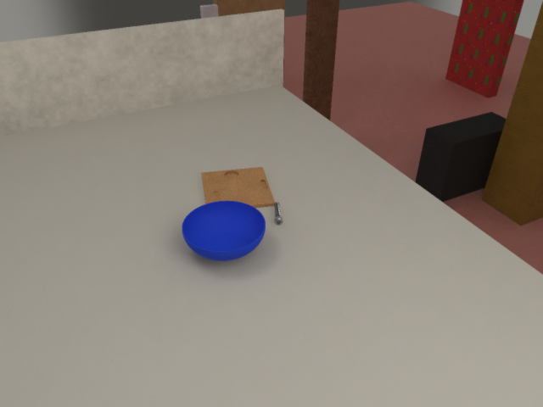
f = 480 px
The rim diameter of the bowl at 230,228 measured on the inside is 6.5 in.
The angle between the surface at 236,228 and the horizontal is 34 deg.
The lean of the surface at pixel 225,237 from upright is 90 deg.
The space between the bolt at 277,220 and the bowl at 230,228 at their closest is 2.2 in.
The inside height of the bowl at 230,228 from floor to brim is 2.2 in.
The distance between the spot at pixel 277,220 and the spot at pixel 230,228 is 4.1 in.
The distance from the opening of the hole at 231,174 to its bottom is 0.3 in.
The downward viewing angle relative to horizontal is 35 deg.
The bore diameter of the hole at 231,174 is 1.5 in.
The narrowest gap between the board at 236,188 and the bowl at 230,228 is 2.2 in.
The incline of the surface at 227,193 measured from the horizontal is 0 deg.
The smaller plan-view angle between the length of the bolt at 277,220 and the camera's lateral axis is 87 deg.
